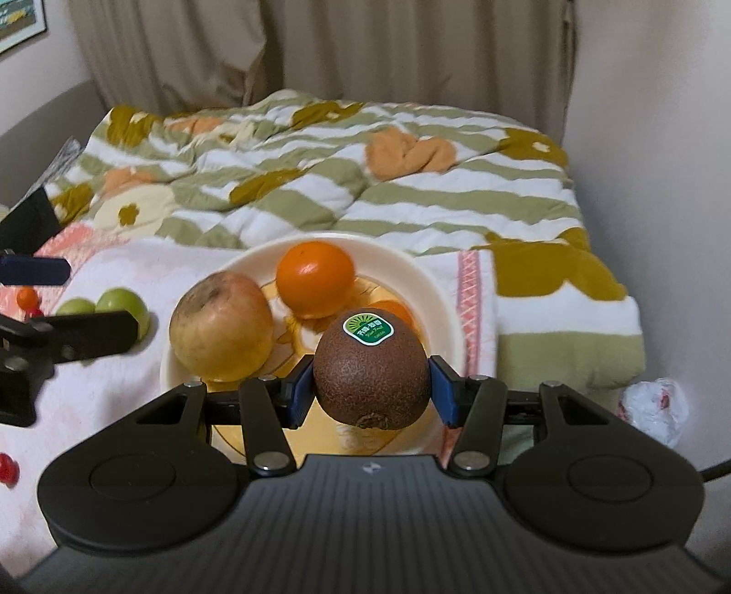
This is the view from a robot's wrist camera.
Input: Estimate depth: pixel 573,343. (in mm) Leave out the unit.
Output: 338
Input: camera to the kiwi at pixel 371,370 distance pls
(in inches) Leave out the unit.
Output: 5
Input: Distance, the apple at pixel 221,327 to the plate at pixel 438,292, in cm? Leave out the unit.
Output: 14
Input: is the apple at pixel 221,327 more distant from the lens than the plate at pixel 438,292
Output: No
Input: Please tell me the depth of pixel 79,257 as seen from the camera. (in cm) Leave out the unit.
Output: 35
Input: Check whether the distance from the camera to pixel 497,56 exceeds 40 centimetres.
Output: Yes
